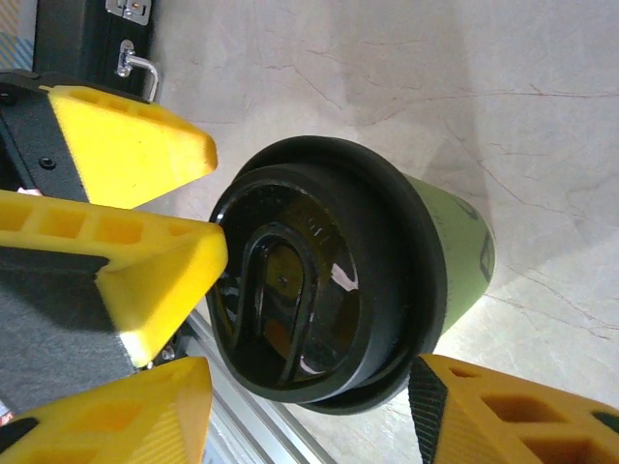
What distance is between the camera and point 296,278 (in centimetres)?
11.9

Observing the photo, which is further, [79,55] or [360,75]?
[79,55]

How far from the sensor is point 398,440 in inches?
8.93

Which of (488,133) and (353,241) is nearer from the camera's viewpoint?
(353,241)

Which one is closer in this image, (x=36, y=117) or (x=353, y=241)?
(x=353, y=241)

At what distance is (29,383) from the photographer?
9.1cm

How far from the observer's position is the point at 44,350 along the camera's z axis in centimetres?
8.7

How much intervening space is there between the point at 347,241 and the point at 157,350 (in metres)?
0.057

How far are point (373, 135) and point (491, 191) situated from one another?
0.257ft

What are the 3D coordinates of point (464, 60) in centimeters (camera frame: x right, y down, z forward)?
(8.4, -9.1, 19.7)

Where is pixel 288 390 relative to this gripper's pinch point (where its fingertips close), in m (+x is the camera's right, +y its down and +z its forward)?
(-0.006, 0.009, 0.014)

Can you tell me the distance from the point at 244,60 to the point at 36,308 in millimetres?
281

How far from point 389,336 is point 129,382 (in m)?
0.061

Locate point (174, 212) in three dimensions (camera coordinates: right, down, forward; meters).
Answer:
(-0.133, -0.022, 0.387)

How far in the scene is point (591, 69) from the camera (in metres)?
0.163

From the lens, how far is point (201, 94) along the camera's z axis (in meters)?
0.353

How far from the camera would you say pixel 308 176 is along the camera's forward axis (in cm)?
10.2

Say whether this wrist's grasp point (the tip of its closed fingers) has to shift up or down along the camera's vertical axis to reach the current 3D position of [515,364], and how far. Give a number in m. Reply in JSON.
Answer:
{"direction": "down", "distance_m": 0.030}

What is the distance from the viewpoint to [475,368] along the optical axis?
7.9 centimetres

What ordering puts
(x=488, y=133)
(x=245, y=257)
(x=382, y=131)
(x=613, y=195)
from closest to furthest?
(x=245, y=257), (x=613, y=195), (x=488, y=133), (x=382, y=131)

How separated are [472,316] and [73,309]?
0.598ft

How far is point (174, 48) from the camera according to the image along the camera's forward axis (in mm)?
383

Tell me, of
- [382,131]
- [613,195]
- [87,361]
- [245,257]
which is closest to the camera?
[87,361]

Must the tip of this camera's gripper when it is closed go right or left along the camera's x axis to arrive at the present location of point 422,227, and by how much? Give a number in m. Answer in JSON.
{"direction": "right", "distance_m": 0.028}

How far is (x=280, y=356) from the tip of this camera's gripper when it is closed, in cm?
3.1

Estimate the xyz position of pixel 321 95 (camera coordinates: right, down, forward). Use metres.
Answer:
(0.011, -0.095, 0.260)
